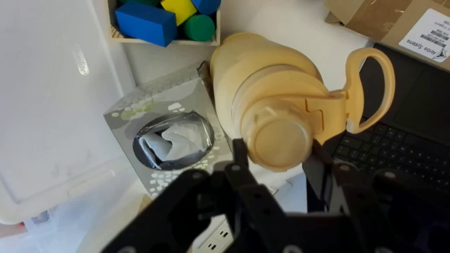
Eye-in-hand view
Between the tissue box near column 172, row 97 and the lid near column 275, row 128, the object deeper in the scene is the tissue box.
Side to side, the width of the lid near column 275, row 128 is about 37 mm.
